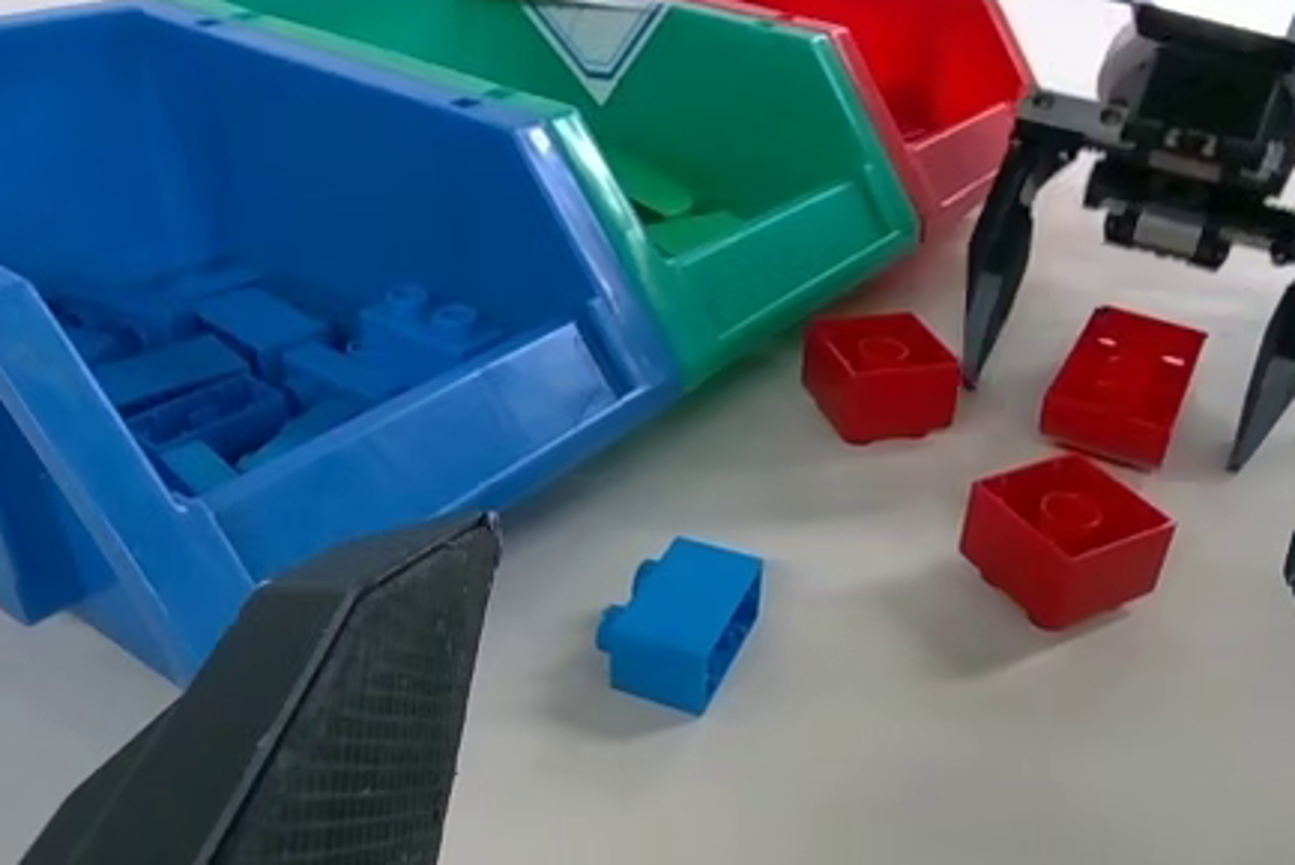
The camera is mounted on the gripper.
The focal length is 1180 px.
Prompt: If the photo were flipped vertically, which side would the small blue block at (145, 378) be on, left or right?
Response: left

Prompt: A hand sweeping in sideways from the left side of the frame would come level with which one first, the green block at (749, 249) or the red block at (1057, 534)?
Response: the green block

Prompt: If a crop box centered on the small blue block at (145, 378) were slid until it was centered on the green block at (749, 249), would it slide right or left?
Response: right

